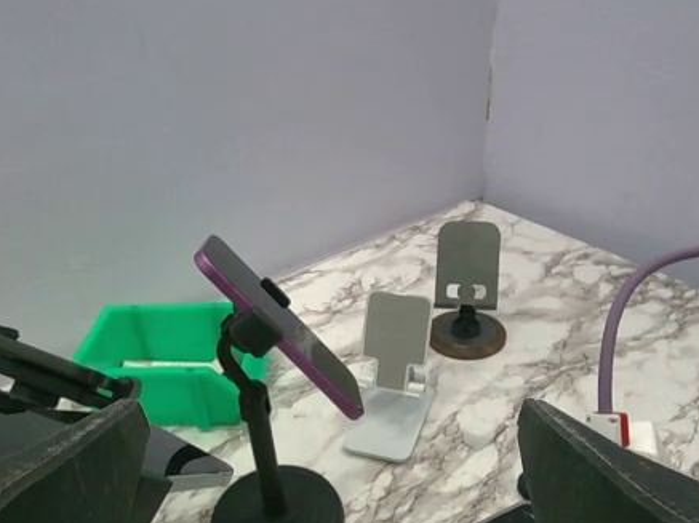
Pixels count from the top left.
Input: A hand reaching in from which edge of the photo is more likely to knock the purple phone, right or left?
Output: left
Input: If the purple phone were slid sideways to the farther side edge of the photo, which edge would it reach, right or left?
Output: right
